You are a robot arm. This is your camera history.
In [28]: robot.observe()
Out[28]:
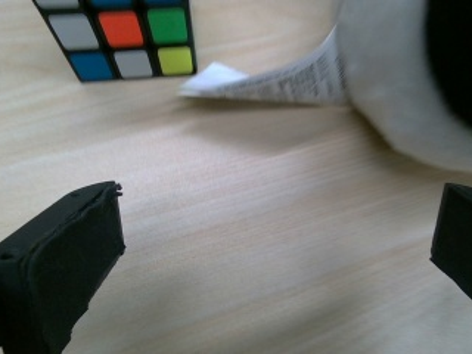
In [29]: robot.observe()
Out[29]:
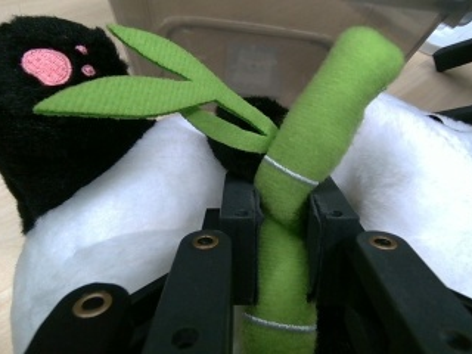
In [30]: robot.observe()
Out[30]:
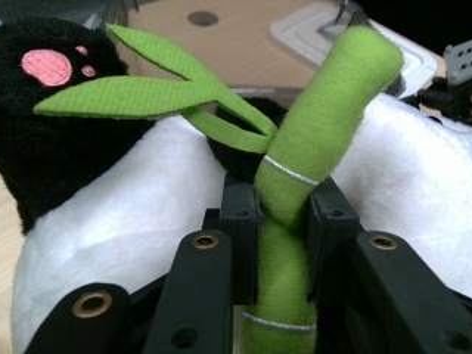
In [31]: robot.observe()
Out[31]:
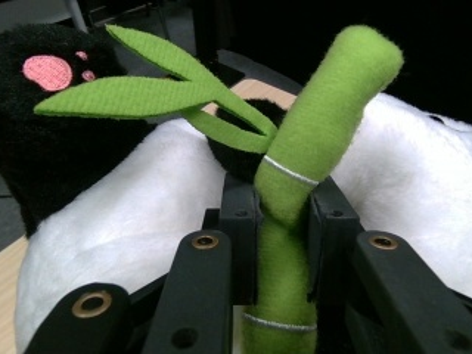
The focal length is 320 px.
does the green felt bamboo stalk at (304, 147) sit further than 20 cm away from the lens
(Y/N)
N
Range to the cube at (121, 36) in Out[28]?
Around 13.4 cm.
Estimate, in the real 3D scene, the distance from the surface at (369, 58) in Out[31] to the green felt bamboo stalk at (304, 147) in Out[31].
Close to 2.8 cm.
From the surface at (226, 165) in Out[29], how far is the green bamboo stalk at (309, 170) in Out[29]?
Somewhere around 2.9 cm.
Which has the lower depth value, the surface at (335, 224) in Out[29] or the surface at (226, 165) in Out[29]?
The surface at (335, 224) in Out[29] is in front.
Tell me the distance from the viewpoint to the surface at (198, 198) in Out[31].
It's roughly 10.2 cm from the lens.
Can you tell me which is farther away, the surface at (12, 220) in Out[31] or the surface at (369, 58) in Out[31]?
The surface at (12, 220) in Out[31] is further.
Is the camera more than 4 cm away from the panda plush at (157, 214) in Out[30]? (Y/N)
Y
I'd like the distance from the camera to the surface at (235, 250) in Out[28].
The depth is 12.0 cm.
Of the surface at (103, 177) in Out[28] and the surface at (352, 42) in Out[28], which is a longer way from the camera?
It's the surface at (103, 177) in Out[28].
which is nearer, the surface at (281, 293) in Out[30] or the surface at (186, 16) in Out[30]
The closer one is the surface at (281, 293) in Out[30].
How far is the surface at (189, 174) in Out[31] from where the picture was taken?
Depth: 10.5 cm.
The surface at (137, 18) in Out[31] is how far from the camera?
It's about 245.1 cm away.
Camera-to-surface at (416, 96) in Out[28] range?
It's 9.3 cm away.
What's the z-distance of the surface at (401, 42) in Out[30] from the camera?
Close to 51.0 cm.
